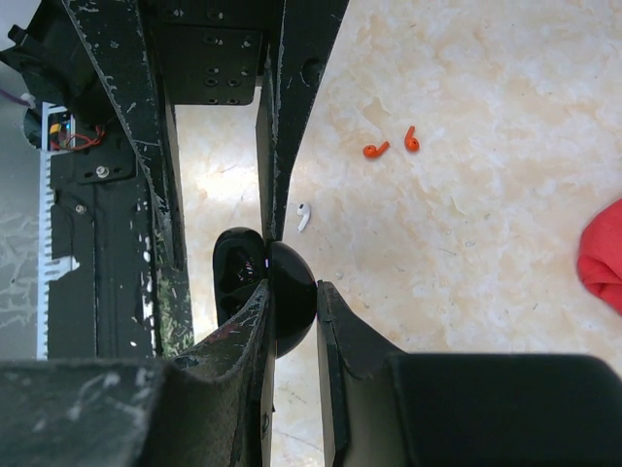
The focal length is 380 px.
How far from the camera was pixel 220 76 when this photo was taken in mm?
161

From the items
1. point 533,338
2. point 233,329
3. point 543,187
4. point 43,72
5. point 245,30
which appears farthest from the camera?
point 543,187

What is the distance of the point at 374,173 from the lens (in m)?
0.439

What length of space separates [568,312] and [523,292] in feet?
0.157

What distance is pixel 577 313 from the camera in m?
0.390

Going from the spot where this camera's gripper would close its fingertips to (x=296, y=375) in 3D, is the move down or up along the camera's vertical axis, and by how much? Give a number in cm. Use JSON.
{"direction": "down", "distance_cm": 12.2}

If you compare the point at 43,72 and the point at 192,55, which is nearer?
the point at 192,55

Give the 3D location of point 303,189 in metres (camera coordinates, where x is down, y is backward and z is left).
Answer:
(-0.054, -0.439, 0.008)

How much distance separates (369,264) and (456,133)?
0.187 meters

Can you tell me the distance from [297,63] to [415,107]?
370mm

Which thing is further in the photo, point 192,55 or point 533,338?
point 533,338

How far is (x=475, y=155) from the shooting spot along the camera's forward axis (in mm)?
438

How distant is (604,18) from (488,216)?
1.009 feet

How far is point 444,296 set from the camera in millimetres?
401

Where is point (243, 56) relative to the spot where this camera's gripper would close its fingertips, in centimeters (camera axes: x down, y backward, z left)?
(-9.2, -0.3, 2.3)

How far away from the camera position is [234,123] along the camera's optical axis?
1.529 feet

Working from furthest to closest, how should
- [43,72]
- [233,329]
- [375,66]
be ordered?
[375,66] > [43,72] > [233,329]

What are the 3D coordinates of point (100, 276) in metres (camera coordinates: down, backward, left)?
(0.045, -0.422, 0.235)

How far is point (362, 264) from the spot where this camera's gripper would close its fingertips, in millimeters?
272

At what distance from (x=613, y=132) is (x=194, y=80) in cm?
48.8

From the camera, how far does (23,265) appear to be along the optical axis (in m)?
0.428

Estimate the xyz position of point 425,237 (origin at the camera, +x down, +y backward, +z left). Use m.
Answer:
(0.001, -0.418, -0.125)

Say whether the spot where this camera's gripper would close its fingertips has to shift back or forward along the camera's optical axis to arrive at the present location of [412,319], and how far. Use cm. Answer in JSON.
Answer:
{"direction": "forward", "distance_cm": 24.8}

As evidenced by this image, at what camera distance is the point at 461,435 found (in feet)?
0.100

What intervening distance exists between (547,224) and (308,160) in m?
0.275

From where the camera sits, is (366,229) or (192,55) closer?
(192,55)

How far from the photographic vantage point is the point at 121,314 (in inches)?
16.22
